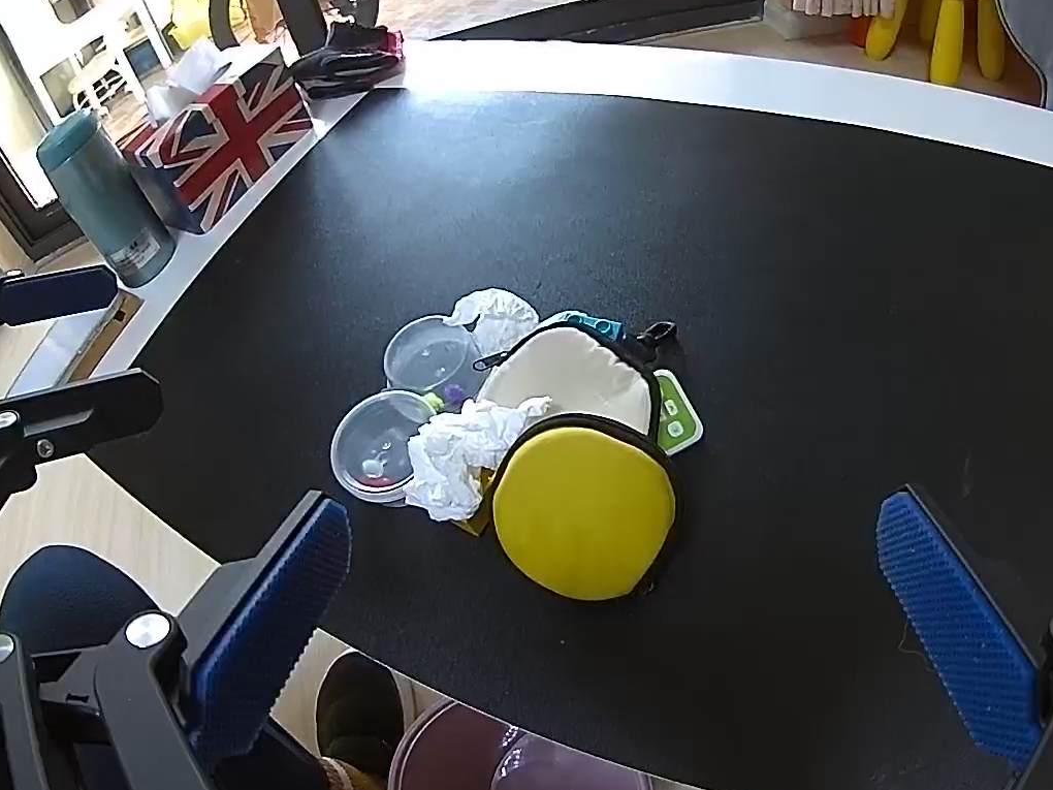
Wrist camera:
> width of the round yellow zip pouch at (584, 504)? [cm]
Approx. 7.1 centimetres
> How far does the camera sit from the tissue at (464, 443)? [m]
Approx. 0.261 metres
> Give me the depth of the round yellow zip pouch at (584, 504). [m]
Approx. 0.238 metres
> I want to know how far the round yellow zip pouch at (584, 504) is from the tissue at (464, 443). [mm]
Approx. 60 millimetres
